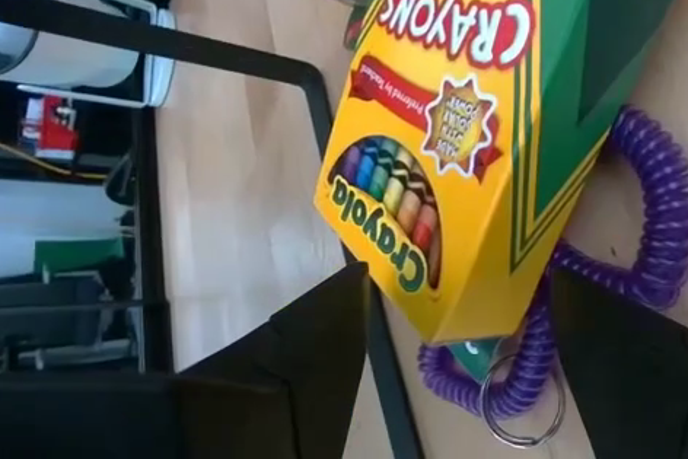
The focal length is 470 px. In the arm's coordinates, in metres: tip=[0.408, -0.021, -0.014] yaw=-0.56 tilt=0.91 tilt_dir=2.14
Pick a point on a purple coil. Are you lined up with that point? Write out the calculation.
Purple coil: pixel (649, 283)
Spot straight below the gripper: (455, 283)
Error right in the picture ~ 0.034 m
Error up in the picture ~ 0.001 m
Picture right, in the arm's axes = (cos(yaw), sin(yaw)) = (cos(-0.56), sin(-0.56)) = (0.847, -0.531)
Picture up, in the arm's axes = (-sin(yaw), cos(yaw)) = (0.531, 0.847)
Move = error right * picture right + error up * picture up = 0.034 * (0.847, -0.531) + 0.001 * (0.531, 0.847) = (0.029, -0.017) m
Target = tip + move = (0.408, -0.021) + (0.029, -0.017) = (0.437, -0.038) m
Distance to move = sqrt(0.029**2 + (-0.017)**2) = 0.034 m
Lined up (within 0.02 m)? 0.034 >= 0.02, so no
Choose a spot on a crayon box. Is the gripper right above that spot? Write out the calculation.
Crayon box: pixel (513, 16)
Spot straight below the gripper: (455, 283)
Error right in the picture ~ 0.018 m
Error up in the picture ~ 0.056 m
Picture right, in the arm's axes = (cos(yaw), sin(yaw)) = (cos(-0.56), sin(-0.56)) = (0.847, -0.531)
Picture up, in the arm's axes = (-sin(yaw), cos(yaw)) = (0.531, 0.847)
Move = error right * picture right + error up * picture up = 0.018 * (0.847, -0.531) + 0.056 * (0.531, 0.847) = (0.045, 0.038) m
Target = tip + move = (0.408, -0.021) + (0.045, 0.038) = (0.453, 0.017) m
Distance to move = sqrt(0.045**2 + 0.038**2) = 0.059 m
Lined up (within 0.02 m)? 0.059 >= 0.02, so no
